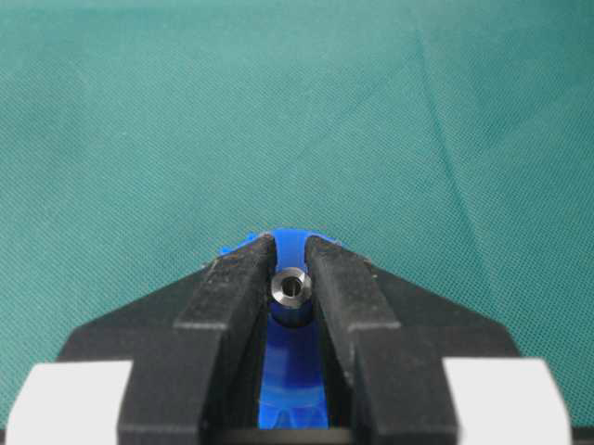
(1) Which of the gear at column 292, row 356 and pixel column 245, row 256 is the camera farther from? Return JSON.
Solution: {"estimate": "gear at column 292, row 356"}
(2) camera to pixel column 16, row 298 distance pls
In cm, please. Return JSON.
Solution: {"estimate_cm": 21.1}
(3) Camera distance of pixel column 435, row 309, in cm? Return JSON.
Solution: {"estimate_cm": 9.4}
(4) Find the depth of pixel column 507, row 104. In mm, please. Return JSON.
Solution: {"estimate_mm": 274}
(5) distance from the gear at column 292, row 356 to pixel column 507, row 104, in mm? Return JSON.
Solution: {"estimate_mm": 169}
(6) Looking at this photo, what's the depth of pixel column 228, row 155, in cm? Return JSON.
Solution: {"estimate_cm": 24.8}
